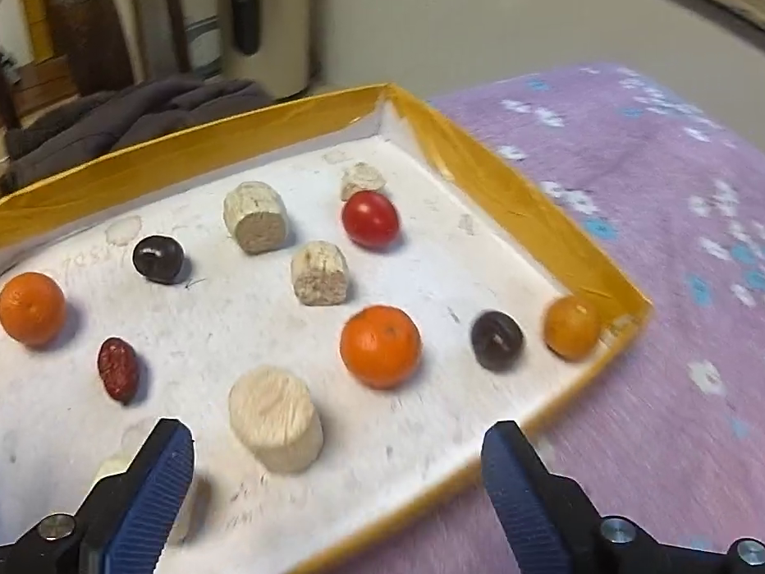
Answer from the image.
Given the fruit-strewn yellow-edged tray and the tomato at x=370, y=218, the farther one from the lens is the tomato.
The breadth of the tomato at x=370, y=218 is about 3.0 cm.
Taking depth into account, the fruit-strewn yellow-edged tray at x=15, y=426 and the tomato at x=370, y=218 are 20.5 cm apart.
